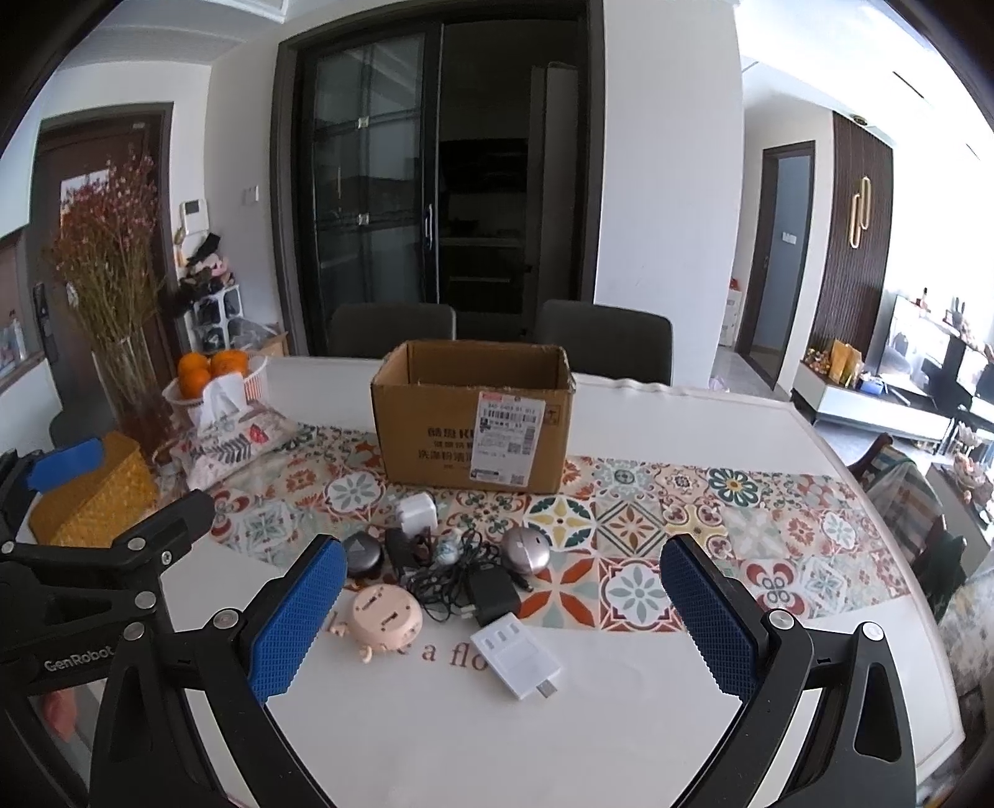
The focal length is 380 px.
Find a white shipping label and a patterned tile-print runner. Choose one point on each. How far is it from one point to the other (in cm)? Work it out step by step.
White shipping label: pixel (509, 422), depth ≈ 43.9 cm
Patterned tile-print runner: pixel (799, 537), depth ≈ 40.8 cm
Gap in the image plane ≈ 44.5 cm
Depth gap = 43.9 - 40.8 = 3.1 cm
Straight-line distance = sqrt(gap in the image plane^2 + depth gap^2) = sqrt(44.5^2 + 3.1^2) = 44.6 cm
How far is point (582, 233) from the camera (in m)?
1.44
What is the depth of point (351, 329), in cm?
93.2
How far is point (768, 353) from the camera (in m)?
3.24
